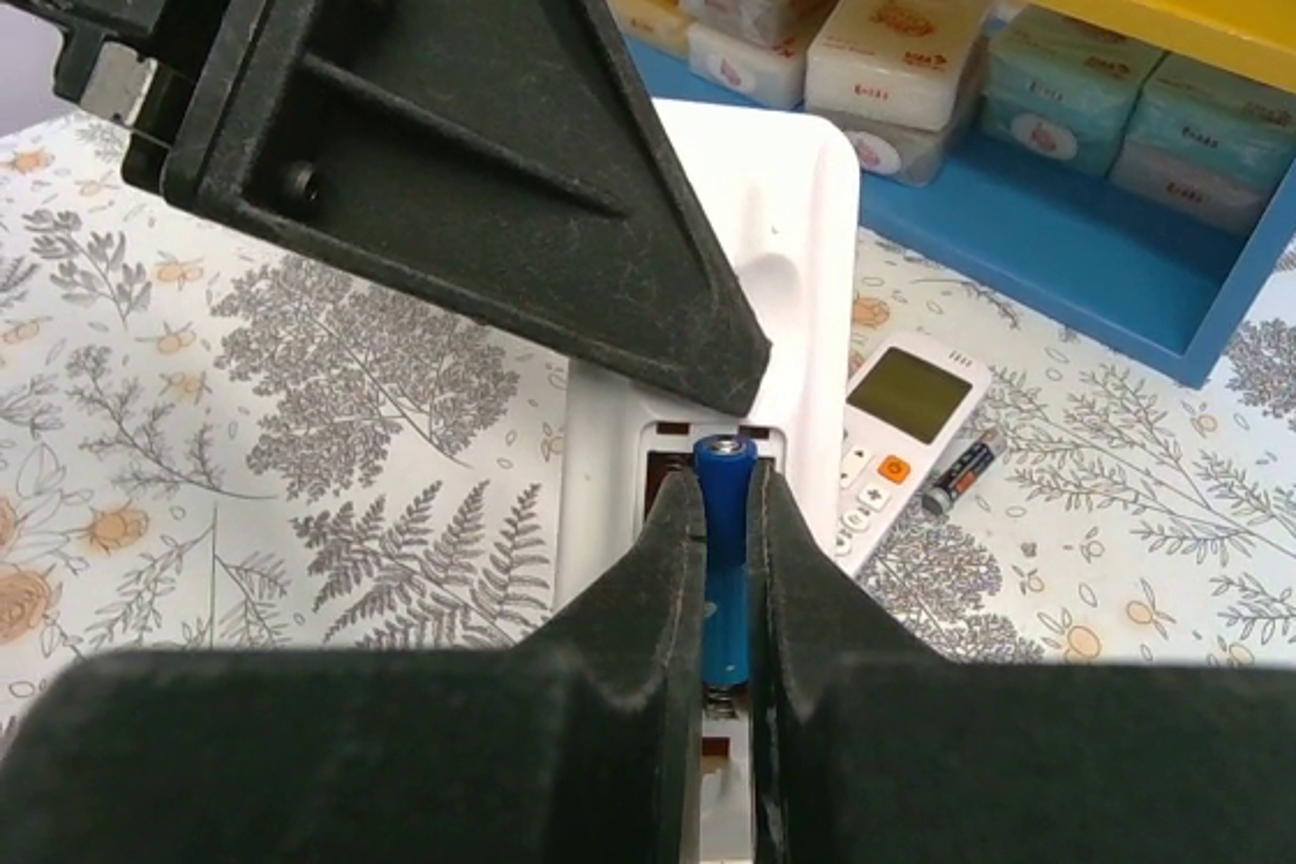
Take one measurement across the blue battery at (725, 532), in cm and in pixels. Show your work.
Actual size ~ 4.0 cm
Edges: (725, 435), (725, 687)
Size in pixels = 687 - 435 = 252 px
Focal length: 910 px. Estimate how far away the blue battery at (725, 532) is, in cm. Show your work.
Distance from the camera = focal length * actual size / size in pixels = 910 * 4.0 / 252 = 14.4 cm
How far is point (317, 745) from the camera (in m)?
0.032
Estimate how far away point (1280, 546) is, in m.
0.326
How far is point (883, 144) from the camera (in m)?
0.427
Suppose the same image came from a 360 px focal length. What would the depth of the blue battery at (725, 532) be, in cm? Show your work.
Distance from the camera = focal length * actual size / size in pixels = 360 * 4.0 / 252 = 5.7 cm
